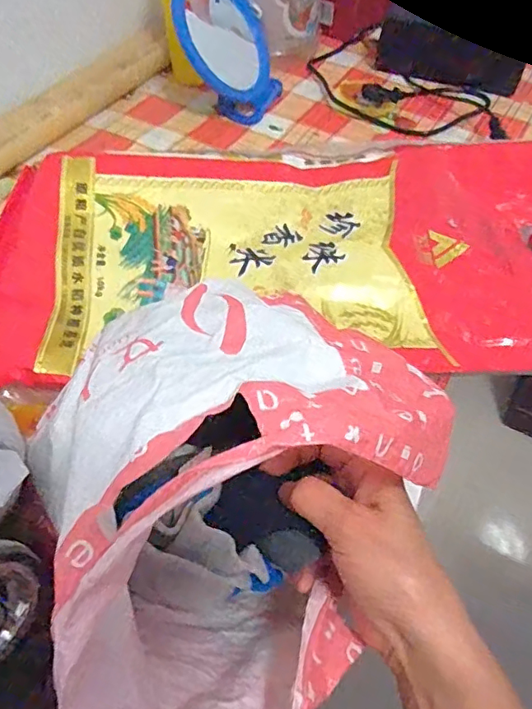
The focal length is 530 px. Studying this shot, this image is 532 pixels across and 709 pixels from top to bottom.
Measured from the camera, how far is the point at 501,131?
641 millimetres

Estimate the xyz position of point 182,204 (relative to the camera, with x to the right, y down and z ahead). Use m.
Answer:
(-0.082, -0.148, 0.527)

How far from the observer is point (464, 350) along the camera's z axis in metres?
0.47

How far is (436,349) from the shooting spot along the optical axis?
467 millimetres

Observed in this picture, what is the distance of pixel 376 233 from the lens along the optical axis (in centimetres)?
51.9

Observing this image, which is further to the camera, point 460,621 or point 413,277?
point 413,277

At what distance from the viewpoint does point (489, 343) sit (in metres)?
0.47

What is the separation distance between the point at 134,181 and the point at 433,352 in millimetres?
327

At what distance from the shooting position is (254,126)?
683mm

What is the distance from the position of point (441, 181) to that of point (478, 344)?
0.18m

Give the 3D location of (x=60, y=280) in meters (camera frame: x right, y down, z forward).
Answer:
(-0.184, -0.066, 0.478)

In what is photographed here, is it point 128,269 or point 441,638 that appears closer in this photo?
point 441,638

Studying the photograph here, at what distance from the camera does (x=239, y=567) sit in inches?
9.97

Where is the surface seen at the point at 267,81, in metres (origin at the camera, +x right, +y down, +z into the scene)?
(0.002, -0.353, 0.689)

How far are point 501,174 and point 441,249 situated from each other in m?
0.13

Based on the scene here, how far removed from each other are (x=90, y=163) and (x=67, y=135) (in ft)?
0.57

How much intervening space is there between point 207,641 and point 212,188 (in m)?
0.41

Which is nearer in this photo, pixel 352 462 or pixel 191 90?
pixel 352 462

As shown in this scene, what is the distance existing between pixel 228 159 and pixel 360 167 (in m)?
0.14

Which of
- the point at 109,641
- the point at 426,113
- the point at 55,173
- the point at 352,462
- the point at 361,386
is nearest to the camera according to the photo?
the point at 109,641

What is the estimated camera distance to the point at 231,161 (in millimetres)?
553

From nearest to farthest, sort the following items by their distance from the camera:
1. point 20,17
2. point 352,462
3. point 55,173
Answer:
point 352,462 < point 55,173 < point 20,17

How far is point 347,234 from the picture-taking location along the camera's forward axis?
529mm
